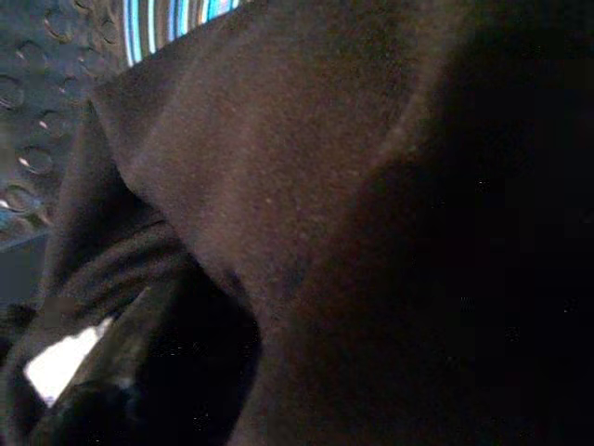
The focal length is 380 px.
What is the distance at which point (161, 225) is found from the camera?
0.085 m

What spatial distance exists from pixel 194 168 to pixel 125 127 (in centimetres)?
2.8

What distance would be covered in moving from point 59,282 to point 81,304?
11 millimetres

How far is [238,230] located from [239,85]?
0.025 meters

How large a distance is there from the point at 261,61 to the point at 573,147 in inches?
2.07

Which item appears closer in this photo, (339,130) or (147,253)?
(339,130)

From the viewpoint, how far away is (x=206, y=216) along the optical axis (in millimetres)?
66

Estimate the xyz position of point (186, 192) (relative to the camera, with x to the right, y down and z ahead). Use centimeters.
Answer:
(-2.1, -0.5, 7.0)

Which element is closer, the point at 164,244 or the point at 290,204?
the point at 290,204

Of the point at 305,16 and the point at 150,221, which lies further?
the point at 150,221

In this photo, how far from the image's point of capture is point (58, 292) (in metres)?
0.091

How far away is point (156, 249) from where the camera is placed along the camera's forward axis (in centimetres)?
8.2

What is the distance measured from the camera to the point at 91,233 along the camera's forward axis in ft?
0.295

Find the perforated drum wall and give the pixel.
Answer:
(37, 94)

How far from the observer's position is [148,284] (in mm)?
78

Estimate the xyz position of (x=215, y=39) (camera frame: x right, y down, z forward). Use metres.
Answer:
(-0.016, -0.035, 0.073)

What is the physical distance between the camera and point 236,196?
0.200ft

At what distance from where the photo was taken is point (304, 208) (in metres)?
0.056
